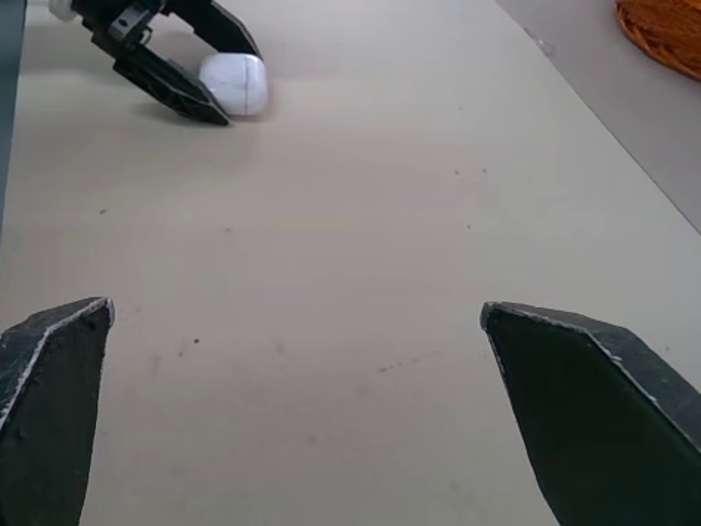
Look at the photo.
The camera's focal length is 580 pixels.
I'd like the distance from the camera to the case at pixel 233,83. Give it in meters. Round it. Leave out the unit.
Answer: 0.35
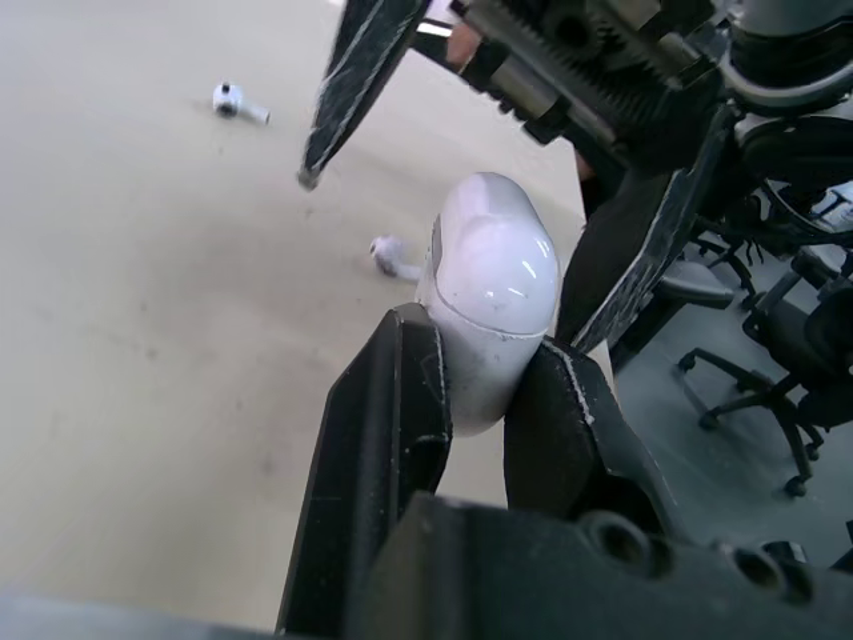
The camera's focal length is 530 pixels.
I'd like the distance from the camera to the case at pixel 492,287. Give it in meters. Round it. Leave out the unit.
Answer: 0.08
